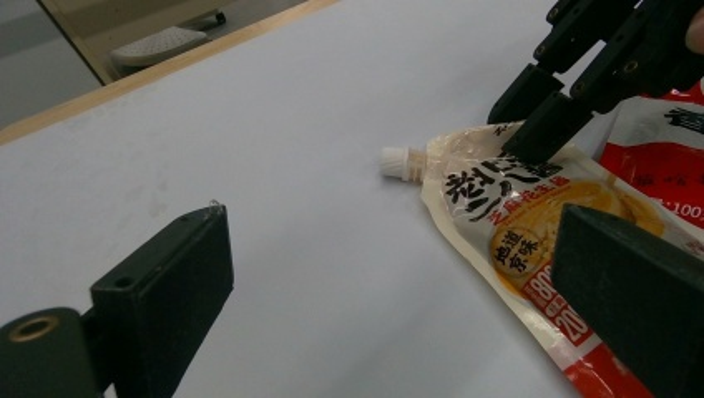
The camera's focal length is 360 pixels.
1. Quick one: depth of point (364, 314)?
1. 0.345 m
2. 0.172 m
2.
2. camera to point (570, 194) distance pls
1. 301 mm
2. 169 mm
2.
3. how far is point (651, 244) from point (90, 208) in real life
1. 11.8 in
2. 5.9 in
1.
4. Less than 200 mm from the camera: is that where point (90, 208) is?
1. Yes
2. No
2.
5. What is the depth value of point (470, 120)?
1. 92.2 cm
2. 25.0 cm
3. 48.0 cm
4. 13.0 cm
2.
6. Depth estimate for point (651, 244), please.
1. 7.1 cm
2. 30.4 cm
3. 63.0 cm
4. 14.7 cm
1.
